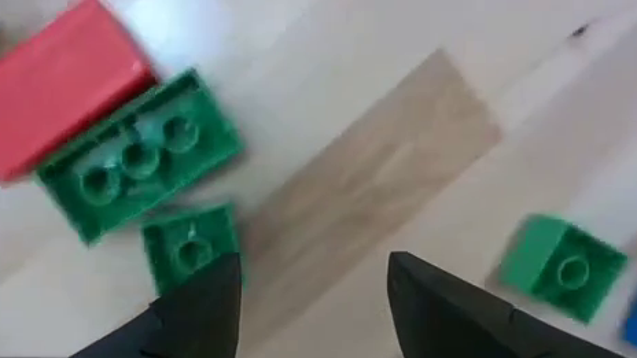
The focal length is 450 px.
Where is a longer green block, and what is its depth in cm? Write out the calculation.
Pixel: (142, 154)
Opposite edges: (62, 210), (219, 106)
Size in the image = sqrt((219 - 62)**2 + (210 - 106)**2) = 188 px
True size ~ 6.5 cm
Depth = focal length * true size / size in the image = 450 * 6.5 / 188 = 15.6 cm
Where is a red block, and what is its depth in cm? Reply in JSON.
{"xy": [47, 88], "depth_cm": 13.4}
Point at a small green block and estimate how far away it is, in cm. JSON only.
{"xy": [191, 244], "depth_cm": 16.5}
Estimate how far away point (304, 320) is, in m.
0.19
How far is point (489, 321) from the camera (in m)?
0.07
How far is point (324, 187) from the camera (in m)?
0.18
